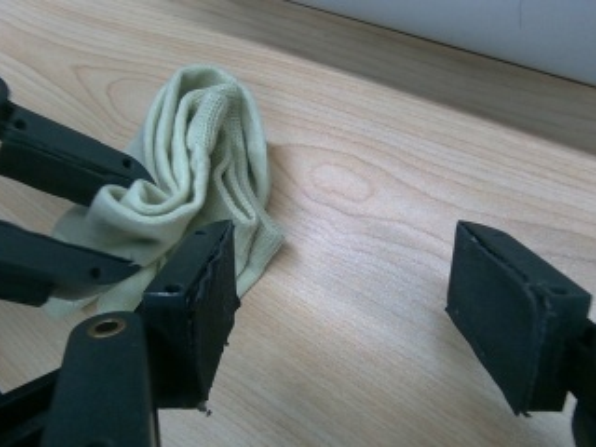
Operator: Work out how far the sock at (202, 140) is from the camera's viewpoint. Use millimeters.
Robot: The sock at (202, 140) sits about 112 mm away.
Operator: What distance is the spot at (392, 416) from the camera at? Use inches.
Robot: I'd say 4.6 in.
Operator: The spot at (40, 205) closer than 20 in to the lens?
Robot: yes
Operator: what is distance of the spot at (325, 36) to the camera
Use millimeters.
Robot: I'd estimate 176 mm.
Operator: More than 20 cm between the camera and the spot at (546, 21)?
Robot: no
